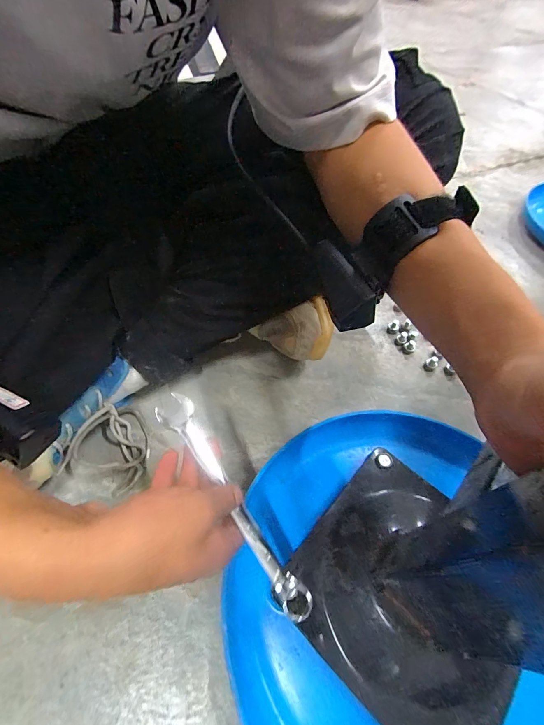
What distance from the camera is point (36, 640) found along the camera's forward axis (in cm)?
25.3

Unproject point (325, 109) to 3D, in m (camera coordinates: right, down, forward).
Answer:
(0.036, -0.169, 0.218)

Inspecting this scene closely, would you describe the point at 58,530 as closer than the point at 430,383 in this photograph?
Yes

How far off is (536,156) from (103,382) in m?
1.026

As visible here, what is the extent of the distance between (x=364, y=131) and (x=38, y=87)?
21.1cm

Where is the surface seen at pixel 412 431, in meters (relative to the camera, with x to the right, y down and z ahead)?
(0.145, 0.071, 0.336)

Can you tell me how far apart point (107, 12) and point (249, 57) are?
0.099m

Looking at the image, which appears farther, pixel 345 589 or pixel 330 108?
pixel 345 589

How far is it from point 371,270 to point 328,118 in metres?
0.108

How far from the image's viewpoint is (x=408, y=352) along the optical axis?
0.417m

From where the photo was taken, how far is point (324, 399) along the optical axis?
37.6 cm

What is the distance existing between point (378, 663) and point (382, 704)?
0.071 feet

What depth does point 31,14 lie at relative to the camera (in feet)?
0.491

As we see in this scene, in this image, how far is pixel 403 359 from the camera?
1.352 ft

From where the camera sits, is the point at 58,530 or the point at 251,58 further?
the point at 251,58

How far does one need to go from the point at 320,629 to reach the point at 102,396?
27.2cm

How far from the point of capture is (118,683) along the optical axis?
0.241 meters

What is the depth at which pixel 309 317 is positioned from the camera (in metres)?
0.339

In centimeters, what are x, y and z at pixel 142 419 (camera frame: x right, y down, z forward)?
(-14.2, 6.3, 35.6)

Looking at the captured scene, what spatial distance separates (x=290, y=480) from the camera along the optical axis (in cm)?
32.1

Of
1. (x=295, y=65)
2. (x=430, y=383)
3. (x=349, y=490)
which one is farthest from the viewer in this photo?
(x=430, y=383)

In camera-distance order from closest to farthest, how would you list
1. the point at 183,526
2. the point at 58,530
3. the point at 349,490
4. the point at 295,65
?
the point at 58,530 < the point at 183,526 < the point at 295,65 < the point at 349,490

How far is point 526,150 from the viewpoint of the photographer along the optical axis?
0.806 metres
